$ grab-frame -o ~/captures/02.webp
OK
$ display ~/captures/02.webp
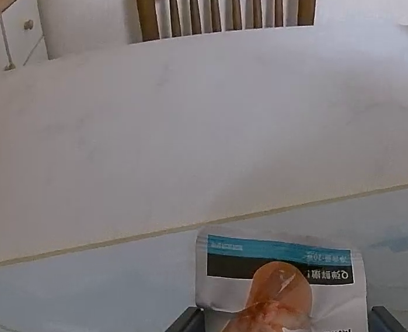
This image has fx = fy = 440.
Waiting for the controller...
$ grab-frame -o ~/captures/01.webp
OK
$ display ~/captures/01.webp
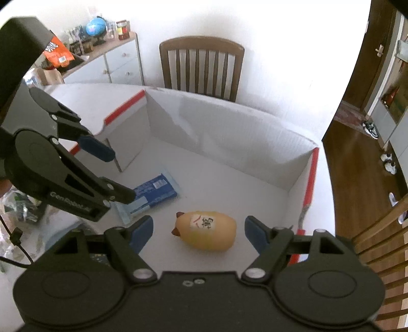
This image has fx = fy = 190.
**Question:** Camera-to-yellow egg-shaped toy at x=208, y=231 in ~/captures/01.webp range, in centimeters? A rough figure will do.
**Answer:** Relative to the camera, the yellow egg-shaped toy at x=208, y=231 in ~/captures/01.webp sits at a depth of 20 centimetres.

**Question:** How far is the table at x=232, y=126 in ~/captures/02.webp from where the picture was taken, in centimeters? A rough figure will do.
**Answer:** From where the picture was taken, the table at x=232, y=126 in ~/captures/02.webp is about 32 centimetres away.

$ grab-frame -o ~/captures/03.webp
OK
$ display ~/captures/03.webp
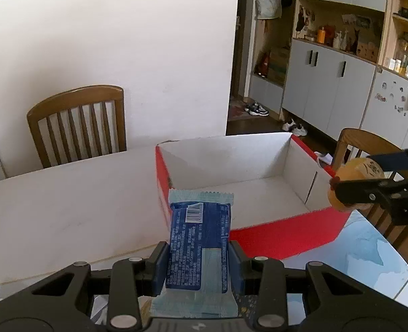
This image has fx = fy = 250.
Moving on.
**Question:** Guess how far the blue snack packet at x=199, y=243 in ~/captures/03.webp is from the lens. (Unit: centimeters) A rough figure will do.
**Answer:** The blue snack packet at x=199, y=243 in ~/captures/03.webp has a depth from the camera of 13 centimetres.

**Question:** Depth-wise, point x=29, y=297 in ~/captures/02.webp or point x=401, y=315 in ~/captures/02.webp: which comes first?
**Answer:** Weighing point x=29, y=297 in ~/captures/02.webp against point x=401, y=315 in ~/captures/02.webp for camera distance, the nearer is point x=401, y=315 in ~/captures/02.webp.

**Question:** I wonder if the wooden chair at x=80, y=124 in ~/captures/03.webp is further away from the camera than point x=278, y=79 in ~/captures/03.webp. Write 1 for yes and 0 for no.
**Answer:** 0

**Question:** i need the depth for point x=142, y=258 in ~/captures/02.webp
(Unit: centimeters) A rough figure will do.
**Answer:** Point x=142, y=258 in ~/captures/02.webp has a depth from the camera of 22 centimetres.

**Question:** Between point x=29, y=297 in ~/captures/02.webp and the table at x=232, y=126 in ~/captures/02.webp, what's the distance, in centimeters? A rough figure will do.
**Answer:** The distance from point x=29, y=297 in ~/captures/02.webp to the table at x=232, y=126 in ~/captures/02.webp is 19 centimetres.

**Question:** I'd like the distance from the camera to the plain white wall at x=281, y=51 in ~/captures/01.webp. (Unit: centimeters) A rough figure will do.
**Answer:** The z-distance from the camera to the plain white wall at x=281, y=51 in ~/captures/01.webp is 73 centimetres.

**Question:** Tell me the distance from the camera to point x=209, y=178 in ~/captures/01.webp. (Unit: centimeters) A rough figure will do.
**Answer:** In camera coordinates, point x=209, y=178 in ~/captures/01.webp has a depth of 29 centimetres.

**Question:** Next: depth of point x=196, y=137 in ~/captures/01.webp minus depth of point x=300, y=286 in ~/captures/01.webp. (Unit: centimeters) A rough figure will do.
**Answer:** The front-to-back separation from point x=300, y=286 in ~/captures/01.webp back to point x=196, y=137 in ~/captures/01.webp is 25 centimetres.

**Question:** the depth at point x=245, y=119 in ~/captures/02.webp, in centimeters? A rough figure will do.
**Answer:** Point x=245, y=119 in ~/captures/02.webp appears at a camera distance of 33 centimetres.

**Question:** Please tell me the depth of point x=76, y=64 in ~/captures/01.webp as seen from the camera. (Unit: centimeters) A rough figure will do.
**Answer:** The depth of point x=76, y=64 in ~/captures/01.webp is 60 centimetres.

